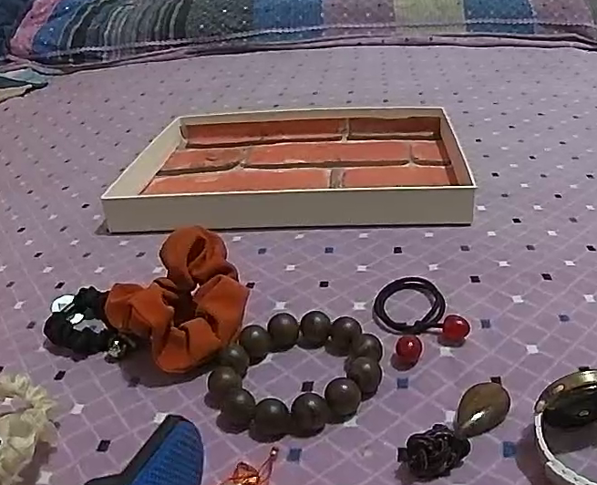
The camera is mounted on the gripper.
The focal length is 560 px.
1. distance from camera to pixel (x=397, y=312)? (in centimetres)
36.2 cm.
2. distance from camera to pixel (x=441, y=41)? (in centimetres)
120.0 cm.
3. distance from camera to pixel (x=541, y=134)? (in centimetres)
65.8 cm.
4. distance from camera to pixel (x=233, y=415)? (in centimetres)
28.7 cm.
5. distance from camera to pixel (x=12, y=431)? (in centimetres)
27.9 cm.
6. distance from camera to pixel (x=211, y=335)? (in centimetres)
32.8 cm.
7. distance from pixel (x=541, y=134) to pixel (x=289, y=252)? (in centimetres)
40.4 cm.
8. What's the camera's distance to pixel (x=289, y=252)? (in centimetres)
44.7 cm.
